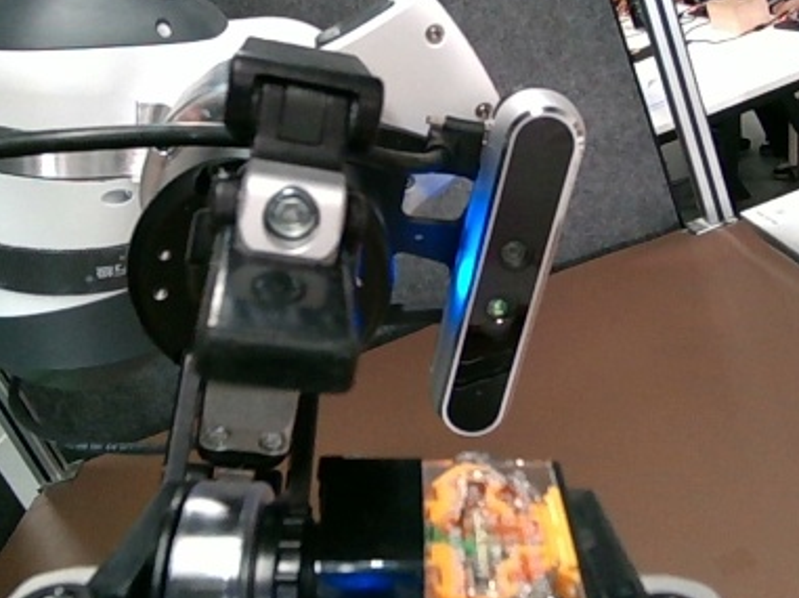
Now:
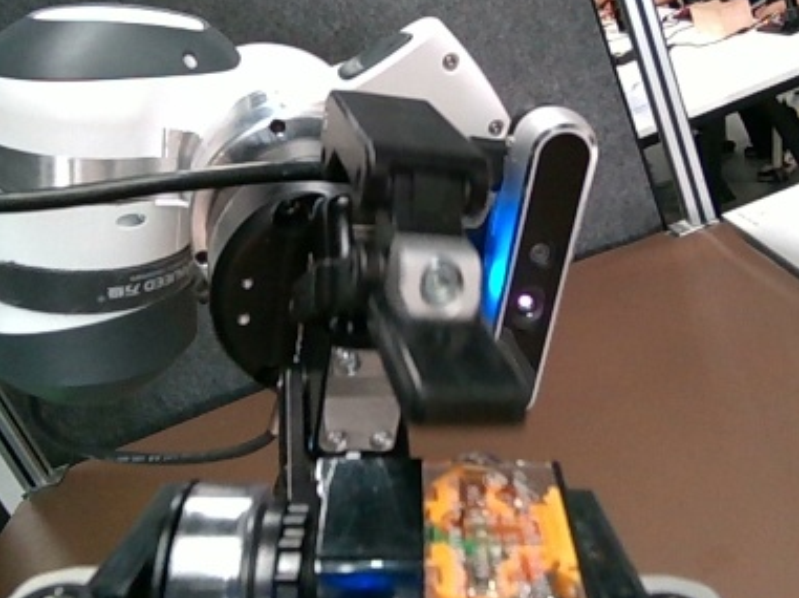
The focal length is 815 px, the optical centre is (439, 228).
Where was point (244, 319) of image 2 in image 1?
moved
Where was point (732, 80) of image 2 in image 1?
[748, 77]
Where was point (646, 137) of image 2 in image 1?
[664, 134]
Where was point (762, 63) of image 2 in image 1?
[777, 60]
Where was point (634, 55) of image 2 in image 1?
[651, 51]
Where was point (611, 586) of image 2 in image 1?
on the gripper
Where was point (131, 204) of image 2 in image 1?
moved
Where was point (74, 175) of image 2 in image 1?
moved
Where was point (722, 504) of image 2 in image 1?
[742, 506]
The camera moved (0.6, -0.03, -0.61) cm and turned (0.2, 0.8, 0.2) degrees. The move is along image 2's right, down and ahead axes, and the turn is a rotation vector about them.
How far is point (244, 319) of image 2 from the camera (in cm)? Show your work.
In image 1: it moved, so can't triangulate
Depth by eye ≈ 25.3 cm
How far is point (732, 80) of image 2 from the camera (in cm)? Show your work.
In image 1: (748, 77)
Lens distortion: small
Without the rotation = (748, 77) rotated by (-0.2, -0.8, -0.2) degrees = (734, 80)
Parallax in x = 734 - 732 = 2 px, too small to triangulate
Depth by eye ≈ 215.9 cm
